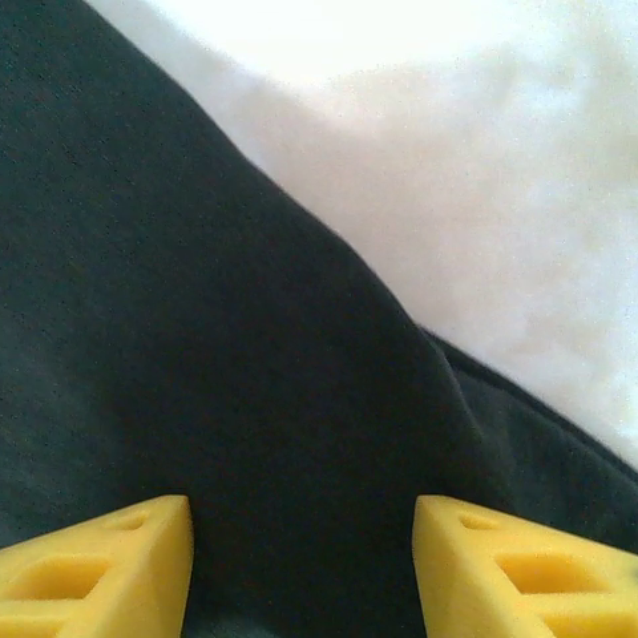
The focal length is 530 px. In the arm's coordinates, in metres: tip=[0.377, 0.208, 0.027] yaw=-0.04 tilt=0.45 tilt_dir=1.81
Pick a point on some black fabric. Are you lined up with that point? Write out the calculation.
Black fabric: pixel (118, 324)
Where the gripper would land: (307, 511)
Offset right in the picture ≈ -0.036 m
Offset up in the picture ≈ 0.036 m
Picture right, in the arm's axes = (cos(yaw), sin(yaw)) = (cos(-0.04), sin(-0.04)) = (0.999, -0.040)
Picture up, in the arm's axes = (-sin(yaw), cos(yaw)) = (0.040, 0.999)
Move = offset right × picture right + offset up × picture up = -0.036 × (0.999, -0.040) + 0.036 × (0.040, 0.999) = (-0.035, 0.037) m
New position = tip + move = (0.377, 0.208) + (-0.035, 0.037) = (0.342, 0.245) m
Length of the move = √((-0.035)² + 0.037²) = 0.051 m
Lined up (within 0.02 m)? 0.051 ≥ 0.02, so no
